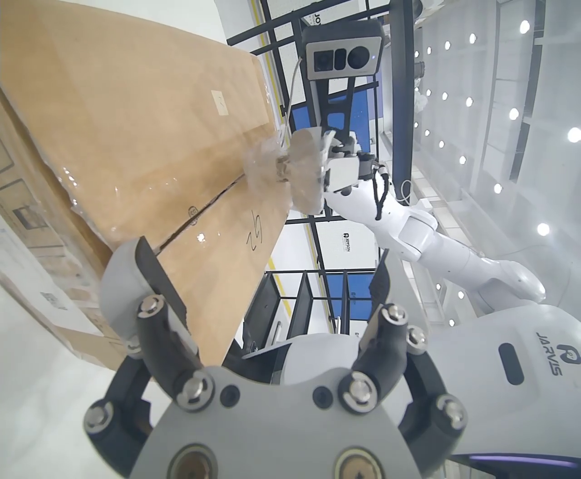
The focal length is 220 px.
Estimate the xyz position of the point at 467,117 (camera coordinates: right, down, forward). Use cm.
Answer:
(365.1, -242.6, 390.0)

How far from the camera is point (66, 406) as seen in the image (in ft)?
0.636

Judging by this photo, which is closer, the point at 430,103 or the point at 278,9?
the point at 278,9

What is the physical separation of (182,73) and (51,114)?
0.336 ft

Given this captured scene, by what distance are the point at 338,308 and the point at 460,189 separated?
3.648 meters

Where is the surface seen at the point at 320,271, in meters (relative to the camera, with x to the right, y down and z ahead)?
(0.367, 0.244, 1.865)

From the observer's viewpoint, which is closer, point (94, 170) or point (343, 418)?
point (343, 418)

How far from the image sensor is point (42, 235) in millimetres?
95

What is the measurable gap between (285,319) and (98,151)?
2419 mm

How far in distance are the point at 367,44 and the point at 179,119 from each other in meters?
0.160

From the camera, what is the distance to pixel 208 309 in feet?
0.556

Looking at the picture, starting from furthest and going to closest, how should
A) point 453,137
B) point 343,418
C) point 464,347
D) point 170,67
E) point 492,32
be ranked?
1. point 453,137
2. point 492,32
3. point 464,347
4. point 170,67
5. point 343,418

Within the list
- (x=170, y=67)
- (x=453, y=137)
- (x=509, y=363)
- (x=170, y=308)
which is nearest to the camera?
(x=170, y=308)

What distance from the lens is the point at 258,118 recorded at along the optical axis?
0.890ft

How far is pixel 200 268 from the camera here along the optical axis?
16.3 centimetres

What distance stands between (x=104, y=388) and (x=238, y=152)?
0.993 ft

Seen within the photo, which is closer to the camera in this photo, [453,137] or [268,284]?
[268,284]

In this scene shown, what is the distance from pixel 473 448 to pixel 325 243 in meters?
3.449

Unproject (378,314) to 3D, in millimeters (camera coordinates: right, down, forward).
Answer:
(38, 27, 81)

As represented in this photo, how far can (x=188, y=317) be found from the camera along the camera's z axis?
149 mm

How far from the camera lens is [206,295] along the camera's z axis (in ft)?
0.551

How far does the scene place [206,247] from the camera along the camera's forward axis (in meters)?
0.170

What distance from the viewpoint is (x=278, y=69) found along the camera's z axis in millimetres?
2569
